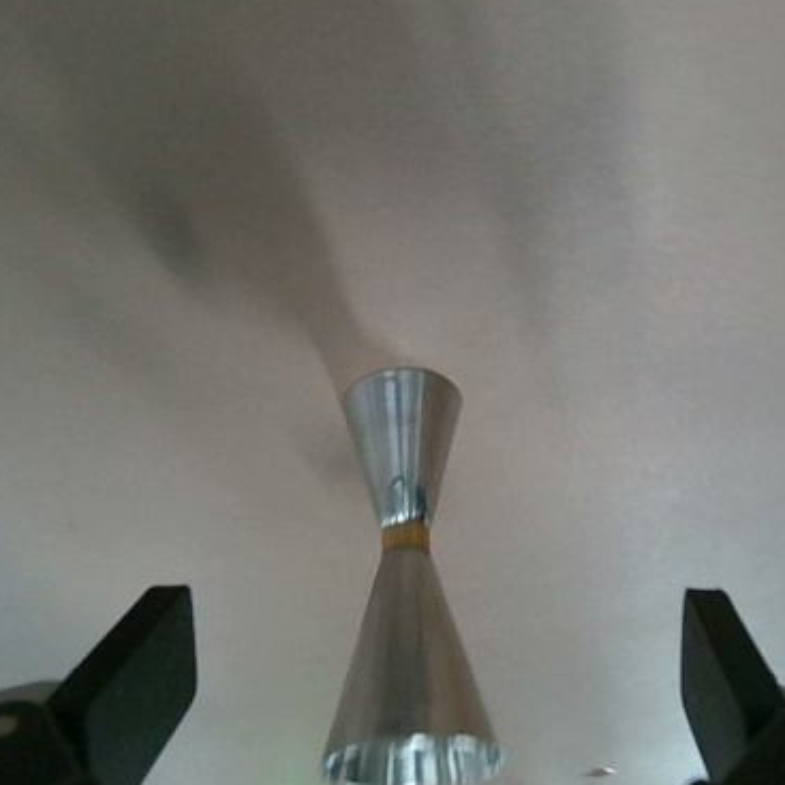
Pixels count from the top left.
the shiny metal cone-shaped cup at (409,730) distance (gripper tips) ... 0.048 meters
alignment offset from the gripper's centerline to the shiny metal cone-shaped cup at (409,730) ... 0.009 meters to the left; 0.038 meters down
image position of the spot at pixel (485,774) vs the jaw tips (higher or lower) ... lower
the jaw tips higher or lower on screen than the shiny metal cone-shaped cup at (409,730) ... higher
